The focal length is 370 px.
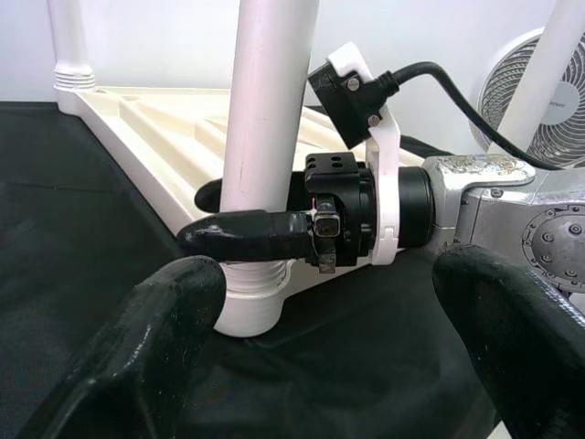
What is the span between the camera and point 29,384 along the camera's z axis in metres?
0.161

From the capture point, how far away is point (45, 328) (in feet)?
0.610

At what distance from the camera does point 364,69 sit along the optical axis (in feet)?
0.531

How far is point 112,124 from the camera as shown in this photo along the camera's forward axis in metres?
0.413

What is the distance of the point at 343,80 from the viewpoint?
16.3 cm

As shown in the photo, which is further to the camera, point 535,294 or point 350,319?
point 350,319

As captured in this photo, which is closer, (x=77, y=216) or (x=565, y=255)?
(x=565, y=255)

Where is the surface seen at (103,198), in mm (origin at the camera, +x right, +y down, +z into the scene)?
(-157, -18, 302)

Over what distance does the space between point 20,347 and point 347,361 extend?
6.51 inches

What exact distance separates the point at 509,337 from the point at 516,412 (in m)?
0.014

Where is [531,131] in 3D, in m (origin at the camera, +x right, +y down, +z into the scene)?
(0.272, -0.103, 0.423)

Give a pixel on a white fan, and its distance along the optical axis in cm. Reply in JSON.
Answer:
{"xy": [505, 80], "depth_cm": 52.4}

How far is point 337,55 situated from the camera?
0.161 meters

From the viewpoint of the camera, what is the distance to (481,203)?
0.587ft

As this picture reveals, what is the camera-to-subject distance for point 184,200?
0.280m

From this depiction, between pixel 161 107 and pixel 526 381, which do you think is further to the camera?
pixel 161 107

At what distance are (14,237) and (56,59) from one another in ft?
1.063

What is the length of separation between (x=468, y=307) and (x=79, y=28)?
53.5cm
